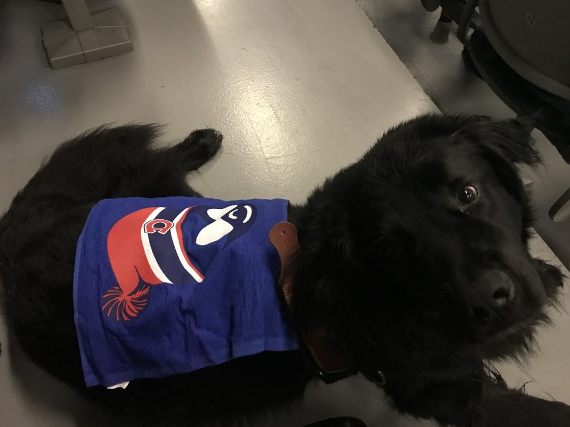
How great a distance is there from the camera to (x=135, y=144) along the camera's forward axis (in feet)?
4.71

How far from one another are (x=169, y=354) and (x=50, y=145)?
126 centimetres

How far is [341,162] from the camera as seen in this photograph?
5.57 ft

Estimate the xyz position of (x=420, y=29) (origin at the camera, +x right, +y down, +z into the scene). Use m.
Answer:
(0.71, -0.96, 2.14)

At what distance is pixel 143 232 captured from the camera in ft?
3.16

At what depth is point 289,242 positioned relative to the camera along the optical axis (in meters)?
0.88

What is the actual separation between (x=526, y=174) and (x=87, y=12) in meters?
1.95

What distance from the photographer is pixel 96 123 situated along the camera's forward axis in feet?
5.78

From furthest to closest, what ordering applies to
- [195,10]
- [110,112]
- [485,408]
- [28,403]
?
1. [195,10]
2. [110,112]
3. [28,403]
4. [485,408]

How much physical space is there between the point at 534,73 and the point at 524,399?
2.96ft

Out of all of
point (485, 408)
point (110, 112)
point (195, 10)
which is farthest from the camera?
point (195, 10)

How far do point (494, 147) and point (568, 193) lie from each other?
793mm

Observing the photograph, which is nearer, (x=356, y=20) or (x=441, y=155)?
(x=441, y=155)

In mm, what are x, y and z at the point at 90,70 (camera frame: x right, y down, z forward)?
(-895, -657, 1887)

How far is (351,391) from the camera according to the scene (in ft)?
4.20

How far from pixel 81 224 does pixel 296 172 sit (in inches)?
34.0

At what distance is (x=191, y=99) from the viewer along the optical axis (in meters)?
1.83

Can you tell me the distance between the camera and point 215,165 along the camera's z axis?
5.52ft

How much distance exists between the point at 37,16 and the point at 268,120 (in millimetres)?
1309

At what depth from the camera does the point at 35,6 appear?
2070 millimetres

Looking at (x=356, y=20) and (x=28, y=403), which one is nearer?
(x=28, y=403)

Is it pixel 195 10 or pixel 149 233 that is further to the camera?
pixel 195 10

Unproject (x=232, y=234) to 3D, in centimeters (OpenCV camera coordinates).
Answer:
(-12, 5, 94)
